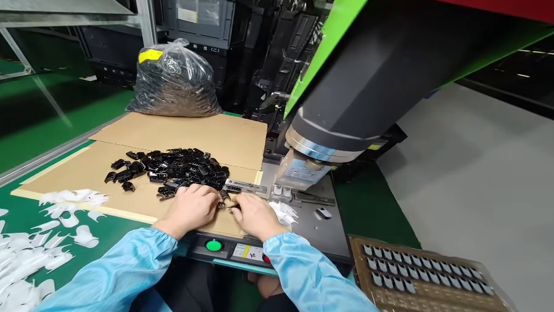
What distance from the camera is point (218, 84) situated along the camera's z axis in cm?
136.5

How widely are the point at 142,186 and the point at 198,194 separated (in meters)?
0.195

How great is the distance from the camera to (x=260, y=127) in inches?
37.71

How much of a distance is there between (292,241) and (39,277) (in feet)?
1.472

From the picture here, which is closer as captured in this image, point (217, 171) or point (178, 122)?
point (217, 171)

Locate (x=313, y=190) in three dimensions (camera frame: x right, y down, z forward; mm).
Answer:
(121, 161, 691)

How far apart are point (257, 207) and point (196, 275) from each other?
295 millimetres

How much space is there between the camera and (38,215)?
1.038ft

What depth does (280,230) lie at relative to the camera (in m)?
0.405

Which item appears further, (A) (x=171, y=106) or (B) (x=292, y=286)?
(A) (x=171, y=106)

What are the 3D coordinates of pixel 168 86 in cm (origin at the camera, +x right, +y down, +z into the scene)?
(-38.7, -33.1, 67.4)

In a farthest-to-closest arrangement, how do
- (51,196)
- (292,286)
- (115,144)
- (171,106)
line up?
(171,106), (115,144), (51,196), (292,286)

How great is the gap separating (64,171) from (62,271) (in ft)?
1.075

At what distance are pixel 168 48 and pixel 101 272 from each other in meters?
0.842

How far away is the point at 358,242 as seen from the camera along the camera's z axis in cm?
73.3

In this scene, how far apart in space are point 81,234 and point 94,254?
0.063 metres

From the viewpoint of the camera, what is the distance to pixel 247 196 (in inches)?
18.16

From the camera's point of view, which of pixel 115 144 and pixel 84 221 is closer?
pixel 84 221

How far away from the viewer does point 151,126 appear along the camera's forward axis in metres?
0.703

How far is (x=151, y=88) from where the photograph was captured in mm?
685

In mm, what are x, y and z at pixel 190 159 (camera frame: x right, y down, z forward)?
(-272, 13, 574)

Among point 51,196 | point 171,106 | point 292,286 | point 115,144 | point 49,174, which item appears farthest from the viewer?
point 171,106

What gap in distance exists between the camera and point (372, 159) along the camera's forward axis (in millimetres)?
1994
